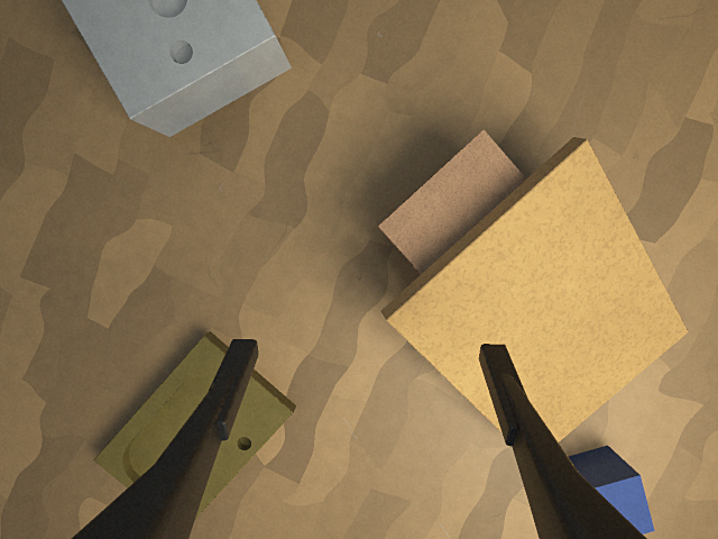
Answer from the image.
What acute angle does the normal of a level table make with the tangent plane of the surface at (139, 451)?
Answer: 90 degrees.
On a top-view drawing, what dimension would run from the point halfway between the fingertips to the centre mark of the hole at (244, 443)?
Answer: 117 mm.
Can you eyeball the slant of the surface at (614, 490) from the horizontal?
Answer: 1 degree.
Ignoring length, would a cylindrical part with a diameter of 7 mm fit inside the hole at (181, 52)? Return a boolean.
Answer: True
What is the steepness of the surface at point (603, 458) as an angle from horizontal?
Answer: 90 degrees.
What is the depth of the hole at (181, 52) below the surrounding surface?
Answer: 7 mm.
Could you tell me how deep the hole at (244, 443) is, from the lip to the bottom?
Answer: 7 mm.
